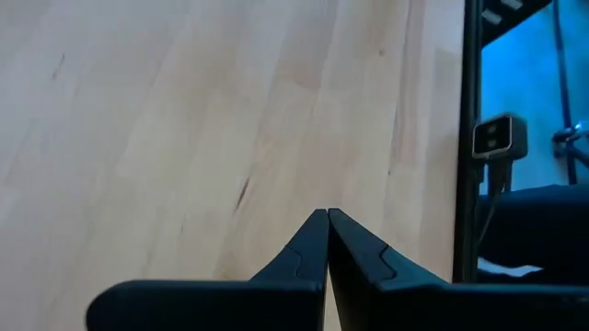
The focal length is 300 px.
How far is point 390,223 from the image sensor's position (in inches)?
11.63

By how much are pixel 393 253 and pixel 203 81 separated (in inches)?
9.54

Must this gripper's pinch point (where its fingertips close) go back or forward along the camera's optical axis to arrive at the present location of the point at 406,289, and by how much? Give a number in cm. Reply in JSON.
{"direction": "back", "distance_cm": 6.5}

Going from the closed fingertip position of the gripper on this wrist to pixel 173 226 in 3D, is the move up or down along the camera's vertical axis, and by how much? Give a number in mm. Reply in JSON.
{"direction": "down", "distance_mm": 25}

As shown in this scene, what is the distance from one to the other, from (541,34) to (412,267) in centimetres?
281.1

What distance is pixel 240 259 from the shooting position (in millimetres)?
240

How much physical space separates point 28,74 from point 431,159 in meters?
0.374

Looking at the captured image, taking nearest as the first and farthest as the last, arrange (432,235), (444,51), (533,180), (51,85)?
(51,85) → (432,235) → (444,51) → (533,180)

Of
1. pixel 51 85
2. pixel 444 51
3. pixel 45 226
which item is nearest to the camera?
pixel 45 226

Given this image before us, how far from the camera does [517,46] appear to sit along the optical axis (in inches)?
76.26

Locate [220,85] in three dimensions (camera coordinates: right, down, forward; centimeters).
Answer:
(-6.9, -7.5, 26.9)

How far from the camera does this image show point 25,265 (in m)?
0.193

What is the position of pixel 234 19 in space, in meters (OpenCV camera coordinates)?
(-0.062, -0.146, 0.290)

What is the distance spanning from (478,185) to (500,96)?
5.856ft

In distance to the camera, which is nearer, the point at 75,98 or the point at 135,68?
the point at 75,98

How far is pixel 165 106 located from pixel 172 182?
0.215ft

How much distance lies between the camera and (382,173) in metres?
0.306

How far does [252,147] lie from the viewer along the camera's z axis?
26.5 centimetres

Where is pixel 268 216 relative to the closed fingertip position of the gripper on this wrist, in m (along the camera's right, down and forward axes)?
(-0.035, 0.022, 0.146)

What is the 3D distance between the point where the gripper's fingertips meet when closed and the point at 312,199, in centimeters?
16.4

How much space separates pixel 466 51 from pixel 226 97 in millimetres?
340

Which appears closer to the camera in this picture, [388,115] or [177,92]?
[177,92]

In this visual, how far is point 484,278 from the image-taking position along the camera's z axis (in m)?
0.318

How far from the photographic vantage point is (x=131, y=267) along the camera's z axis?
0.698 ft

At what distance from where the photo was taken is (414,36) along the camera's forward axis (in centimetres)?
37.3

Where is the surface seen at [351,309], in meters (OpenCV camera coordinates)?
(0.013, 0.035, 0.074)

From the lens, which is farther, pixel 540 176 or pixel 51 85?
pixel 540 176
